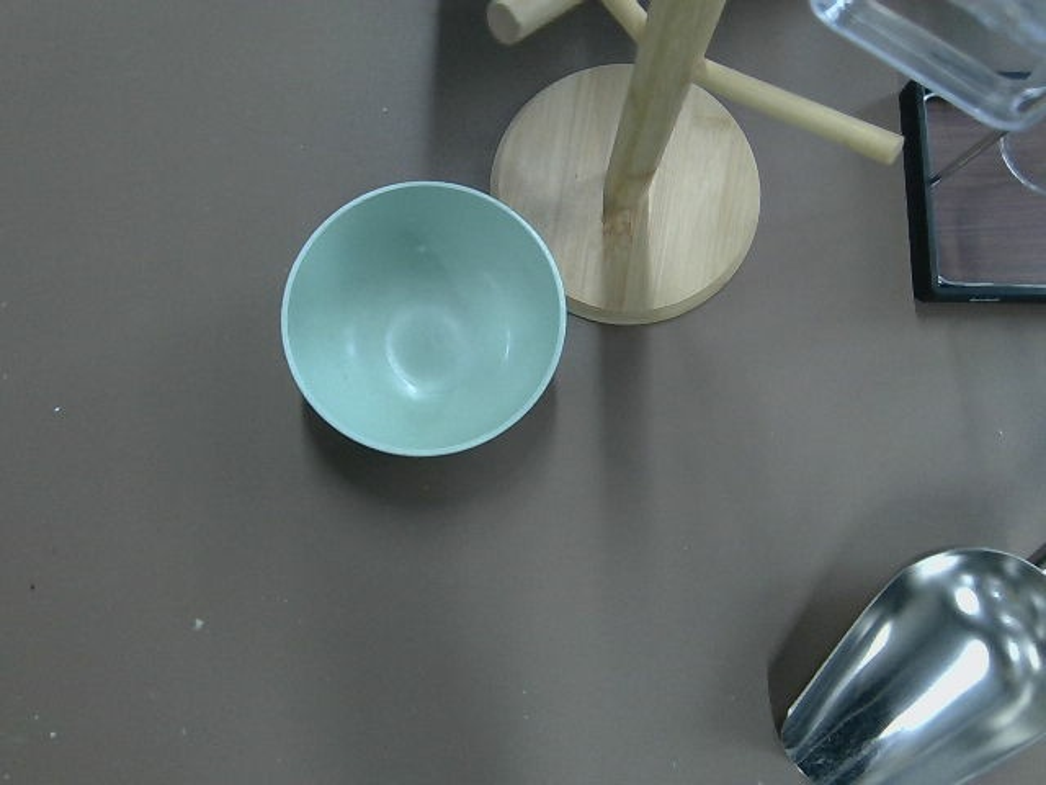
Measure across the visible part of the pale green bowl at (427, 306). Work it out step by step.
True size ≈ 13.4 cm
Opposite edges: (281, 318), (564, 318)
Size in pixels = 564 - 281 = 283 px
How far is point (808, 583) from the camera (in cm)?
39.8
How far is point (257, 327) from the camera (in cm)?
41.7
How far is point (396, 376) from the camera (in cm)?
40.3
